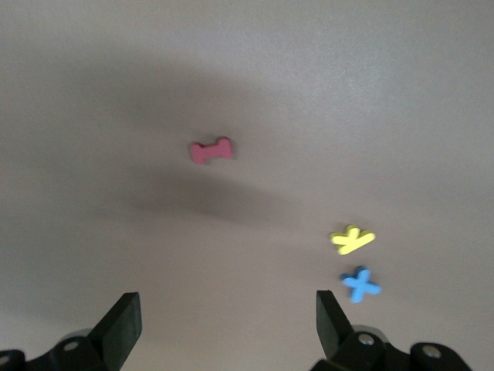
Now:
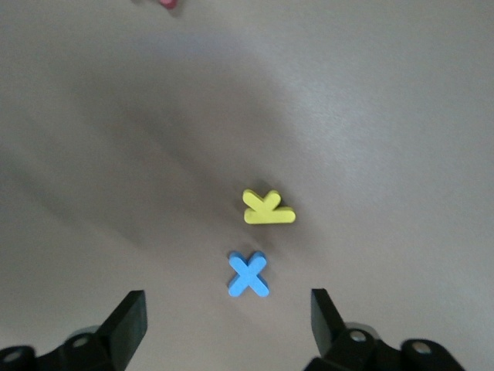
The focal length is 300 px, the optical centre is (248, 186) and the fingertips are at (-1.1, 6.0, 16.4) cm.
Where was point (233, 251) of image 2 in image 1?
[342, 274]
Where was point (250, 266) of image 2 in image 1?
[360, 279]
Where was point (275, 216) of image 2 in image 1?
[361, 241]
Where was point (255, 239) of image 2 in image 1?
[353, 259]
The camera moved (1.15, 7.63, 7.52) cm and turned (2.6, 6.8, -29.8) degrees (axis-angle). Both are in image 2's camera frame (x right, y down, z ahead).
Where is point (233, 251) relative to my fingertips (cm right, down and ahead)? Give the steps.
Match in image 1: (342, 274)
Lens distortion: small
Without the rotation = (342, 274) rotated by (-2.6, -6.8, 29.8) degrees = (248, 313)
Shift in y = 313 - 251 = 62 px
Pixels from centre = 313 - 186 = 127 px
Depth = (focal length · move down - pixels from centre · move ahead) / shift = (300 · 7.63 - 127 · 7.52) / 62 = (2289 - 955.04) / 62 = 1333.96 / 62 = 21.5 cm
Right of the camera = (x - centre x) · depth / focal length = (233 - 248) · 21.5 / 300 = -1.1 cm
Down from the camera = (y - centre y) · depth / focal length = (251 - 186) · 21.5 / 300 = 4.7 cm
From the fingertips = (right, down, depth) - fingertips = (-1.1, 4.7, 21.5) - (-1.1, 6.0, 16.4) = (0.0, -1.3, 5.1) cm
Is that point where the fingertips would close? no
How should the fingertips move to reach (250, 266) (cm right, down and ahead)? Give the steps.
Match in image 1: (360, 279)
Lens distortion: small
Without the rotation = (360, 279) rotated by (-2.6, -6.8, 29.8) degrees = (261, 325)
Shift in y = 325 - 266 = 59 px
Pixels from centre = 325 - 186 = 139 px
Depth = (focal length · move down - pixels from centre · move ahead) / shift = (300 · 7.63 - 139 · 7.52) / 59 = (2289 - 1045.28) / 59 = 1243.72 / 59 = 21.1 cm
Right of the camera = (x - centre x) · depth / focal length = (250 - 248) · 21.1 / 300 = 0.1 cm
Down from the camera = (y - centre y) · depth / focal length = (266 - 186) · 21.1 / 300 = 5.6 cm
From the fingertips = (right, down, depth) - fingertips = (0.1, 5.6, 21.1) - (-1.1, 6.0, 16.4) = (1.2, -0.4, 4.7) cm
Is that point where the fingertips would close? no
